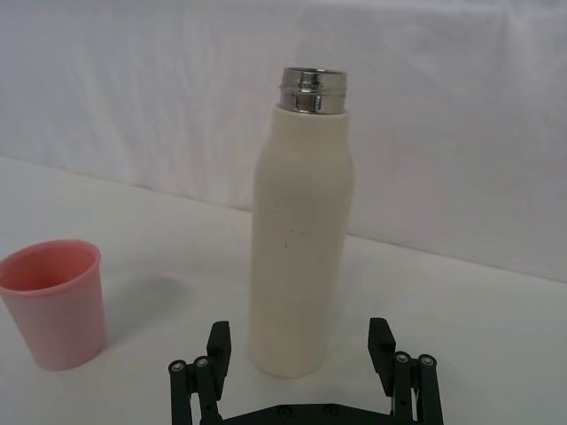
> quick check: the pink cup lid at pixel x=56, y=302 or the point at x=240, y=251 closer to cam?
Pretty sure it's the pink cup lid at pixel x=56, y=302.
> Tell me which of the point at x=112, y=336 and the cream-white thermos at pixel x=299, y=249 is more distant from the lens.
The more distant is the point at x=112, y=336.
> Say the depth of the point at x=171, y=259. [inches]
I'd say 16.3 in.
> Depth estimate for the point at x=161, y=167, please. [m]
The point at x=161, y=167 sits about 0.559 m away.
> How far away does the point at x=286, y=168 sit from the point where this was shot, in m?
Maybe 0.205 m.
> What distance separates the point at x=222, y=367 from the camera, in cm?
Maybe 15.3 cm.
